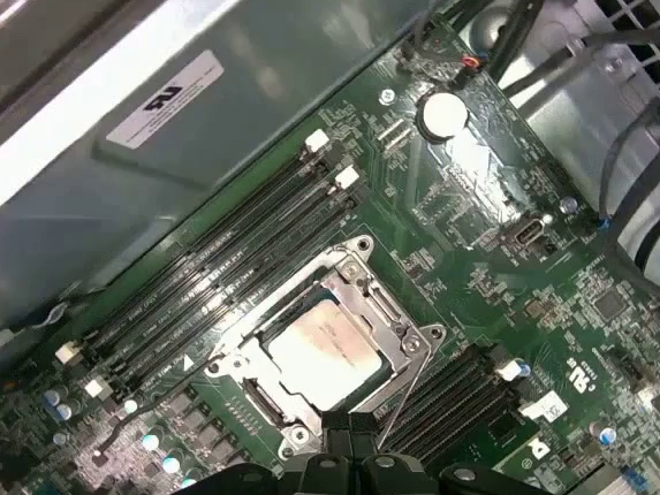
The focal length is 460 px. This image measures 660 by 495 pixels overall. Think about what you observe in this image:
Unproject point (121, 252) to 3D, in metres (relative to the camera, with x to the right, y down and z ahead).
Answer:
(-0.096, 0.002, 0.208)

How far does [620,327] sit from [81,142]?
248 mm

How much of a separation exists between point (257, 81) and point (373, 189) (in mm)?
95

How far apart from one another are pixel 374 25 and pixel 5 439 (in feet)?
0.86

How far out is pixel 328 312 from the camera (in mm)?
214

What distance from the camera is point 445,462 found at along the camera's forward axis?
0.23 m

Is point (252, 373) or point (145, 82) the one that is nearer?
point (145, 82)

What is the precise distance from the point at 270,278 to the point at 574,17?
20.2 centimetres

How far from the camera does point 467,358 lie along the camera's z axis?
0.22 metres

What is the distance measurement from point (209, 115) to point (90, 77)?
0.216 feet

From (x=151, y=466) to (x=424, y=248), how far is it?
0.18 meters

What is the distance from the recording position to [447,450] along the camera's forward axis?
225 millimetres

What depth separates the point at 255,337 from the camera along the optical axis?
21.4 centimetres

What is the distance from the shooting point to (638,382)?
227 mm

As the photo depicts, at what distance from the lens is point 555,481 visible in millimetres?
231

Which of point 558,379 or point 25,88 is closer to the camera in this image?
point 25,88

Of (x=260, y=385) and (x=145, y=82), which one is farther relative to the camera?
(x=260, y=385)

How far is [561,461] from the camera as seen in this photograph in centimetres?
23.0

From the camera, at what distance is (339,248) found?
21.6 cm

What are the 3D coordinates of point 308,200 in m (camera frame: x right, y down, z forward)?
(-0.010, -0.022, 0.216)

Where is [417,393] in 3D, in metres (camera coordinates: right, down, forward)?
(0.043, 0.071, 0.222)
